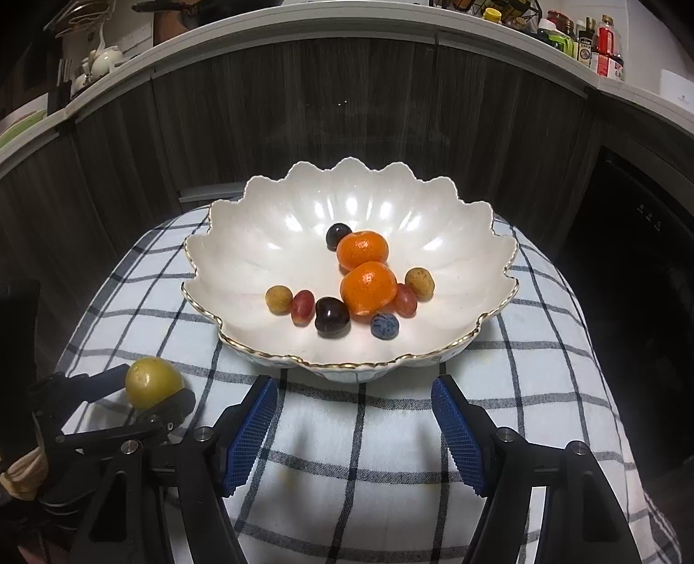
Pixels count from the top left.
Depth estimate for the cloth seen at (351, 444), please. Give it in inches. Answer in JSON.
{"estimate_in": 6.2}
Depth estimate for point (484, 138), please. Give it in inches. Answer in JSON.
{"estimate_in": 18.2}
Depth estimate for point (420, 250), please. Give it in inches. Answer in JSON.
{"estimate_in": 11.5}
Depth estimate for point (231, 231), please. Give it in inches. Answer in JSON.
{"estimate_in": 10.4}
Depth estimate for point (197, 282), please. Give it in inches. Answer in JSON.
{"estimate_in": 7.3}
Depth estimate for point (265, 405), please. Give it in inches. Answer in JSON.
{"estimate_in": 3.9}
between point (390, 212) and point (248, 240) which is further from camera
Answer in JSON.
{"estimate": "point (390, 212)"}
